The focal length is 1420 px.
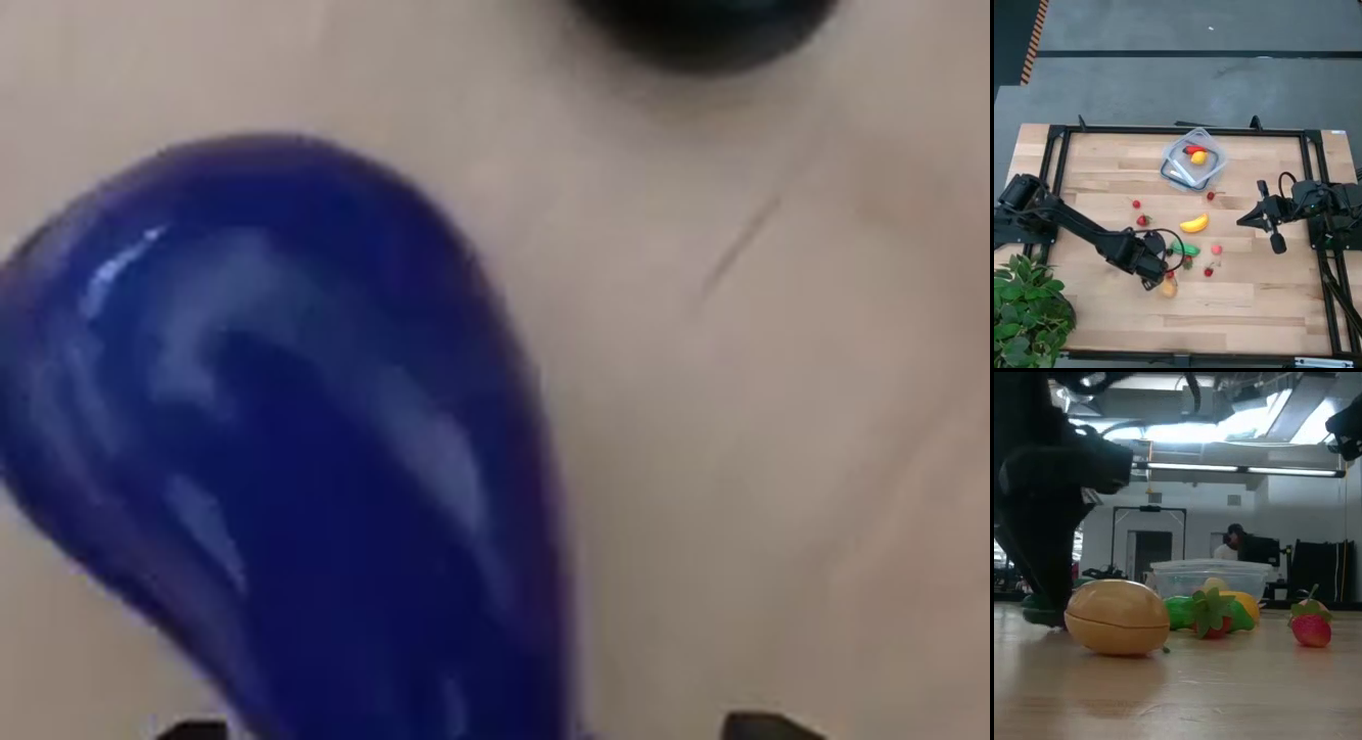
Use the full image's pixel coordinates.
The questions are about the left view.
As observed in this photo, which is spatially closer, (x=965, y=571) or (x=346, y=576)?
(x=346, y=576)

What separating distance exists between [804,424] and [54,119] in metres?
0.071

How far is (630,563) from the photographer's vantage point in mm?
126

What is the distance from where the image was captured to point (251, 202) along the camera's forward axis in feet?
0.318

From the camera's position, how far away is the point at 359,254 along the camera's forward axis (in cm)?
9.8

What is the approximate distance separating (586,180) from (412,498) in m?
0.043

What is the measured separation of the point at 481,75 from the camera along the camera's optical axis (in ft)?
0.418

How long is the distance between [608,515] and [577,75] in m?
0.038

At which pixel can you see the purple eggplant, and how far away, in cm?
(298,485), 9.3 cm

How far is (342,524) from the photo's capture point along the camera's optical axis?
9.4 cm

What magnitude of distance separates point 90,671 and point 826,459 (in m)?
0.068

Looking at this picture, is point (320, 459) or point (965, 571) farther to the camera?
point (965, 571)

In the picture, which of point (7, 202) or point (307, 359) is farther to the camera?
point (7, 202)

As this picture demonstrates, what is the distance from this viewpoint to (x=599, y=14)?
0.118m

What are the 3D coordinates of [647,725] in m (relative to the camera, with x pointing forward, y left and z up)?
(0.126, -0.013, -0.032)

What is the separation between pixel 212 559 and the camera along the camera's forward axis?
0.092m

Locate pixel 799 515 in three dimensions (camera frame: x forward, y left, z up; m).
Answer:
(0.128, -0.026, -0.013)

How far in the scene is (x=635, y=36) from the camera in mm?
118
